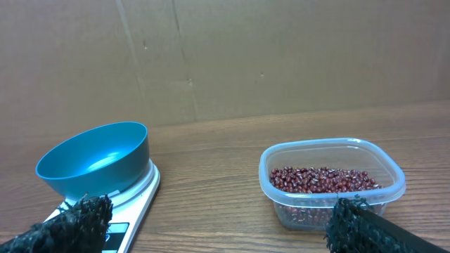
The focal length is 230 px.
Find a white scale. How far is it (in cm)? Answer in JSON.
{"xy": [131, 200], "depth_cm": 35.2}
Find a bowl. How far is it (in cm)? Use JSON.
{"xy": [86, 157], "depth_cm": 42.5}
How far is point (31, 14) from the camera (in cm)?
58.9
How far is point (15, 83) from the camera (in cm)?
68.1
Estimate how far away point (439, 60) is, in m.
0.516
